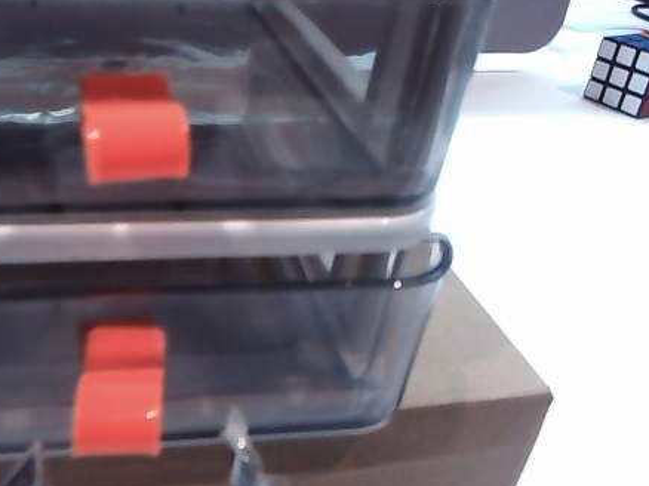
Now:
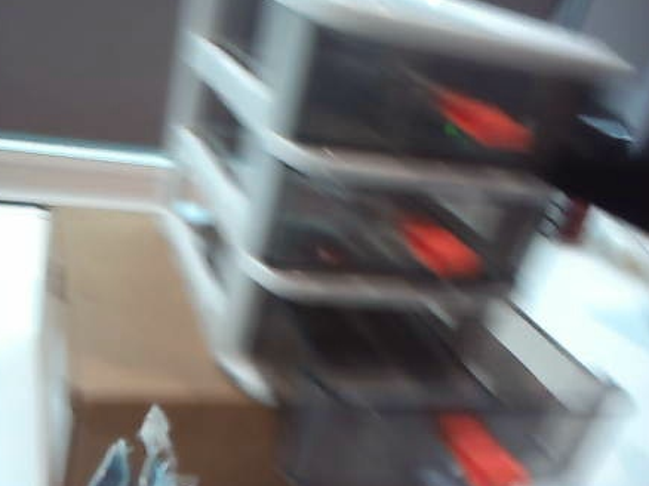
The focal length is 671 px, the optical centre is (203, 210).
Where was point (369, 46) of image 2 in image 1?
out of view
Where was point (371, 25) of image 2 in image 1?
out of view
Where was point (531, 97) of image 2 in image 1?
out of view
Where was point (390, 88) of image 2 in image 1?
out of view
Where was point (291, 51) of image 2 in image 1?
out of view
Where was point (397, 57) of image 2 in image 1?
out of view
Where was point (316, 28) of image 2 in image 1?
out of view
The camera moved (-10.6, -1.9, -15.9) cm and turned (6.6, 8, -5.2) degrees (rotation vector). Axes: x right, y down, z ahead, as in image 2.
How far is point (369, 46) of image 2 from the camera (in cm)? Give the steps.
In image 1: out of view, so can't triangulate
Depth by eye ≈ 24.1 cm
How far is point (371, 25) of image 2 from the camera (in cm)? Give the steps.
In image 1: out of view, so can't triangulate
Depth by eye ≈ 23.7 cm
